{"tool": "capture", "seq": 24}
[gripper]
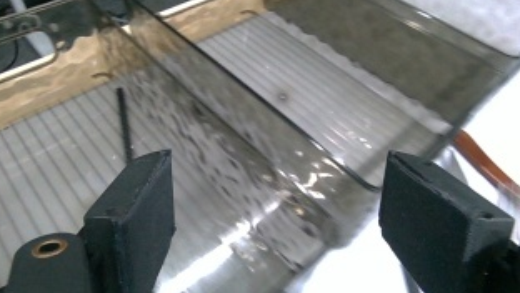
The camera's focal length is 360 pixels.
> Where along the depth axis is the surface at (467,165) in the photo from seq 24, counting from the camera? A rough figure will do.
12 inches
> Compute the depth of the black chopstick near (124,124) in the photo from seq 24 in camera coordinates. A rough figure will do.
11 inches
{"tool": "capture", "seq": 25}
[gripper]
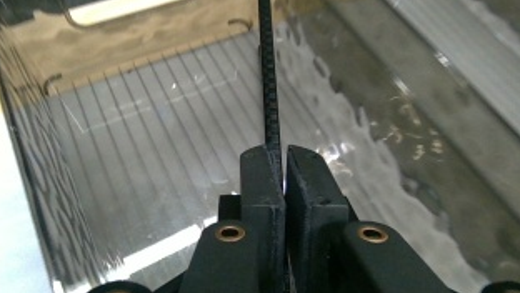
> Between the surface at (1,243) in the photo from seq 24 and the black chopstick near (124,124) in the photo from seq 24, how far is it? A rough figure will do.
5 inches
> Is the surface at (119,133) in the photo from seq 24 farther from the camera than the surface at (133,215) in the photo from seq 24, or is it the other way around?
the surface at (119,133) in the photo from seq 24
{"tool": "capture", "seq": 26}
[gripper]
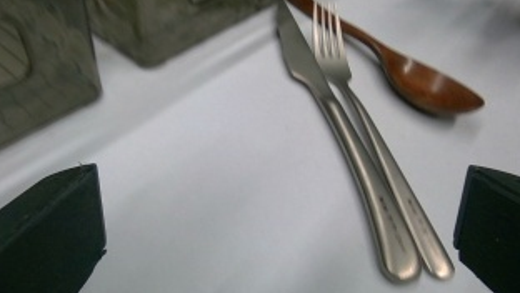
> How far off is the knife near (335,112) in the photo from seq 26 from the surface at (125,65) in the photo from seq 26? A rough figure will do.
5 inches
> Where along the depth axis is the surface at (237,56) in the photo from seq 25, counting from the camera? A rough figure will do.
10 inches
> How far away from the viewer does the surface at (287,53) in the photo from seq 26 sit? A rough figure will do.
10 inches
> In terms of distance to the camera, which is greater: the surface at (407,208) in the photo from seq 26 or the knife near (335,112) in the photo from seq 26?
the knife near (335,112) in the photo from seq 26
